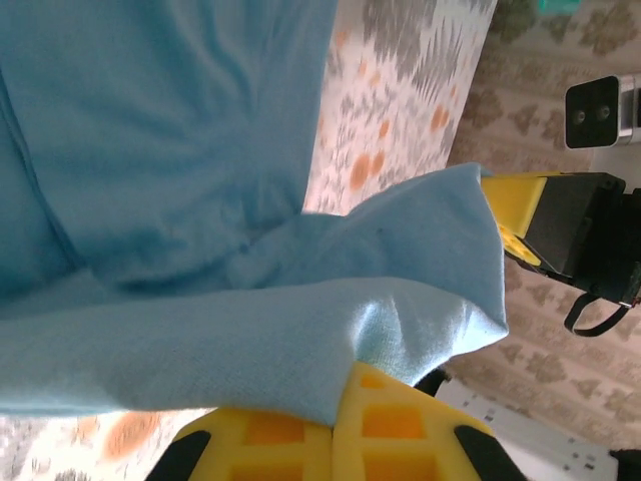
Q: depth from camera for point (601, 185)
(Unit: inches)
A: 8.6
Q: Which is at less depth: point (177, 286) or point (382, 419)?
A: point (382, 419)
Q: Estimate the distance between the camera and point (159, 219). (Unit: inches)
A: 8.2
Q: Where along the depth axis is point (150, 275), counting from the camera in inches?
A: 8.3
Q: Can you see whether point (319, 106) or point (66, 91) is farther from the camera?
A: point (319, 106)
Q: Compute the norm of the vector from point (177, 286) to point (150, 275). (Unit: inches)
A: 0.8
